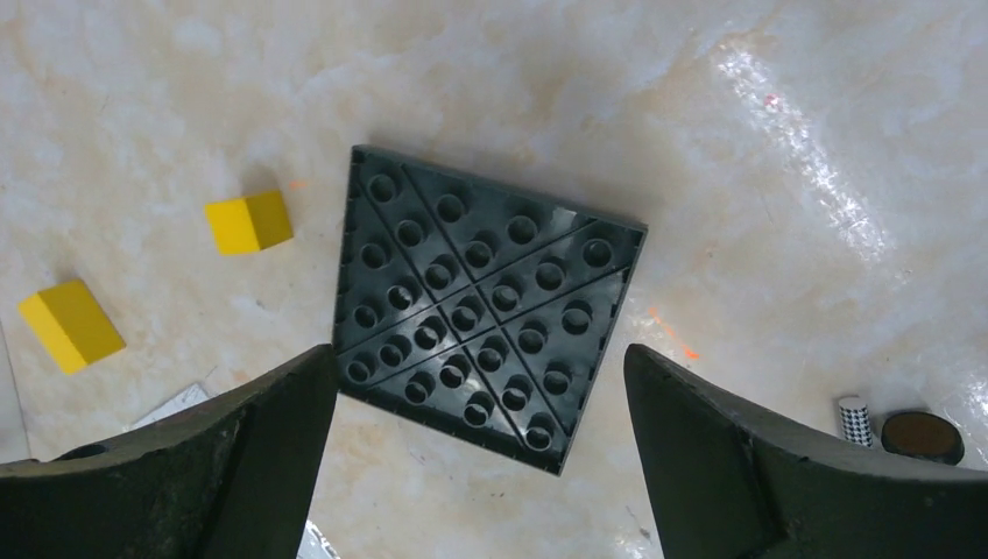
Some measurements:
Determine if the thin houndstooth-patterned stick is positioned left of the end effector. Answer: No.
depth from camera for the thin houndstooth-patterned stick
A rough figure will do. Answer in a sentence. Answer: It's about 20 cm away.
